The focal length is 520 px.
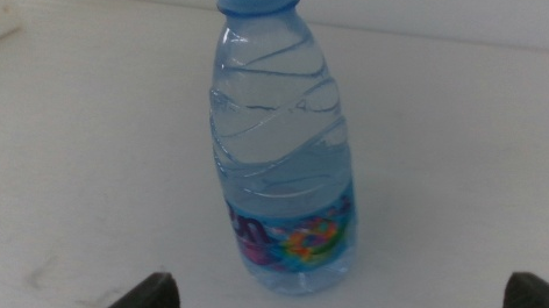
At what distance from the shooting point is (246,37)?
0.205 meters

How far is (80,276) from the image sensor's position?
1.013 ft

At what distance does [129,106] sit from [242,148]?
279mm

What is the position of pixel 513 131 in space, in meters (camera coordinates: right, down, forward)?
(0.173, -0.016, 0.374)

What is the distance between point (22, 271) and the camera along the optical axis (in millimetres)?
318

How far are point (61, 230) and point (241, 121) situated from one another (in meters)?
0.186

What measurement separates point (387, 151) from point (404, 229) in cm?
8.1

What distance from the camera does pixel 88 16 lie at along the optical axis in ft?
2.268

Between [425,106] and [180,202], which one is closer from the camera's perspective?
[180,202]

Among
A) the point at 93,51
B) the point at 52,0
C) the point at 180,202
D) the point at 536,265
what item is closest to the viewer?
the point at 536,265

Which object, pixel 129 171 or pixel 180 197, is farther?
pixel 129 171

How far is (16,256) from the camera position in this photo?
0.330 metres

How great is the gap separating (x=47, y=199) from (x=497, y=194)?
11.86 inches

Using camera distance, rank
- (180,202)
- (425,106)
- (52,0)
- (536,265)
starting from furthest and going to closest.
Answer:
(52,0)
(425,106)
(180,202)
(536,265)

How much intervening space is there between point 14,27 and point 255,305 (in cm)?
50.5

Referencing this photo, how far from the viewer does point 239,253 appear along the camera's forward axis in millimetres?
281

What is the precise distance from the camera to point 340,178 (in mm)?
239

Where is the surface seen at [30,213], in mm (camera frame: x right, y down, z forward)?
(-164, 40, 364)

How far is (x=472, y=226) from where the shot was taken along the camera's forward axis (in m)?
0.300

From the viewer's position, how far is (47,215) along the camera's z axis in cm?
36.0

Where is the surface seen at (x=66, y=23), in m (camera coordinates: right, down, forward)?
(-0.256, -0.161, 0.677)

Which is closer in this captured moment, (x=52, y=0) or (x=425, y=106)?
(x=425, y=106)

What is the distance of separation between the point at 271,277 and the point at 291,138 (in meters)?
0.083
